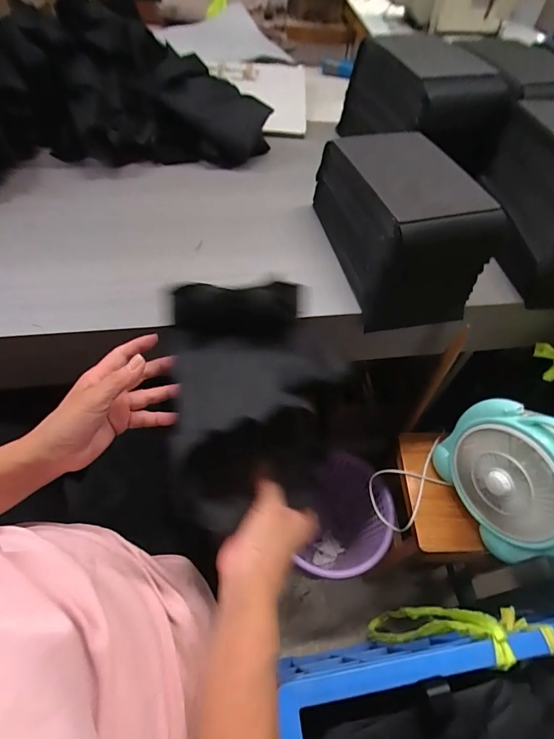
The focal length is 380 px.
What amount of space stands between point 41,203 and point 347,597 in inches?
43.13

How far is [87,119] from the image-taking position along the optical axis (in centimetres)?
66.2

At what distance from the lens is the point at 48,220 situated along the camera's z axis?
0.643m

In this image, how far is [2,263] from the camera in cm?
58.2

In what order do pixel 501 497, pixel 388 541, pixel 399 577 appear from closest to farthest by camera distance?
pixel 501 497, pixel 388 541, pixel 399 577

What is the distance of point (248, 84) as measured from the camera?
0.927 m

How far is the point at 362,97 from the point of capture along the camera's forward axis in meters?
0.761

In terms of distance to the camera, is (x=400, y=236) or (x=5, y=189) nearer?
(x=400, y=236)

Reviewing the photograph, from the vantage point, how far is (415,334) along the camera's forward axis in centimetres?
58.7

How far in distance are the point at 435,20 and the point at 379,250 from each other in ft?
3.490

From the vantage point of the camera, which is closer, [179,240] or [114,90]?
[179,240]

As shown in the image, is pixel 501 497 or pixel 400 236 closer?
pixel 400 236

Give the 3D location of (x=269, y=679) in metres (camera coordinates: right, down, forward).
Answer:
(-0.006, 0.234, 0.286)

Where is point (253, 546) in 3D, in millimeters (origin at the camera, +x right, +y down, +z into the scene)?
(-20, 152, 328)

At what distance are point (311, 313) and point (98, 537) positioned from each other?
0.371 m

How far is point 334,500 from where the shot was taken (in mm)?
943

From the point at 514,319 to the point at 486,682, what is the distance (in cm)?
49.3

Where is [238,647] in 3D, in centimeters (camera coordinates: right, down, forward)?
(-3.0, 21.6, 29.6)

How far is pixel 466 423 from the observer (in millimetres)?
659

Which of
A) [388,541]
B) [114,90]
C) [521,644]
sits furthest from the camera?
[388,541]

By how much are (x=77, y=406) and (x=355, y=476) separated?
2.263ft

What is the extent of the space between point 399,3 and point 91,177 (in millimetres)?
1154

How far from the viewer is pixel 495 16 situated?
43.53 inches
